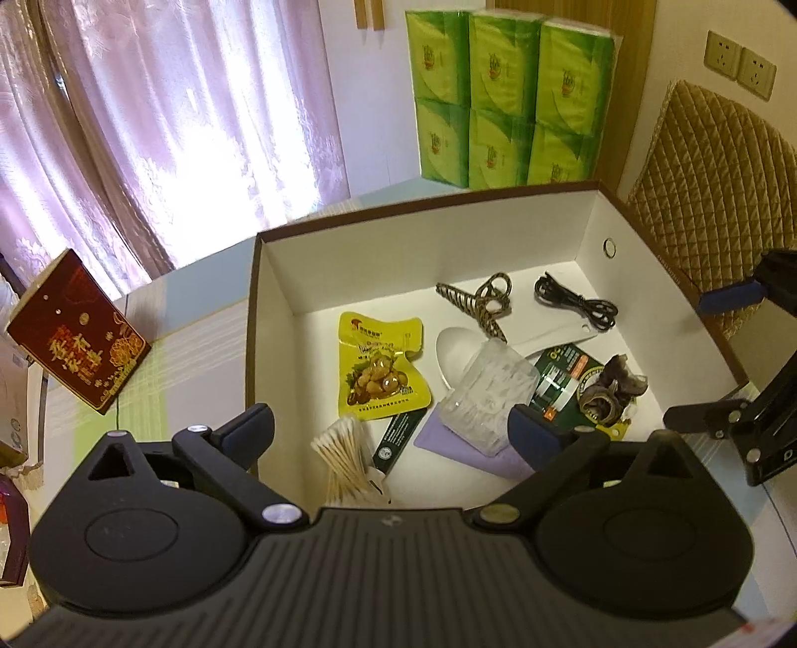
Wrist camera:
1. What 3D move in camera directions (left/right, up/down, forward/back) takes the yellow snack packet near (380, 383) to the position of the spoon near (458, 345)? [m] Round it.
0.07 right, 0.03 up, 0.01 forward
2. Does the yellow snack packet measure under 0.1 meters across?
Yes.
